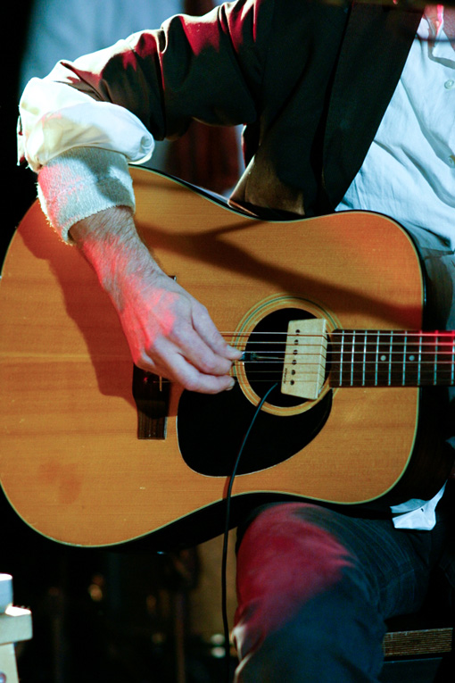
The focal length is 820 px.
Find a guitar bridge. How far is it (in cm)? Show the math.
Pixel: (151, 403)
Opposite edges: (147, 372), (154, 438)
Size in pixels = √((154 − 147)² + (438 − 372)²) = 66 px
Actual size ≈ 7.4 cm
Depth = focal length × actual size / size in pixels = 820 × 7.4 / 66 = 91.9 cm
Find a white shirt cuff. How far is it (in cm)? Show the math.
Pixel: (76, 125)
Opposite edges: (20, 114), (153, 139)
Size in pixels = √((153 − 20)² + (139 − 114)²) = 135 px
Actual size ≈ 15.3 cm
Depth = focal length × actual size / size in pixels = 820 × 15.3 / 135 = 92.9 cm
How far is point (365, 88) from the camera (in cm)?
97.9
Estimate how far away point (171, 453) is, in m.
0.908
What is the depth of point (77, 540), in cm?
90.2
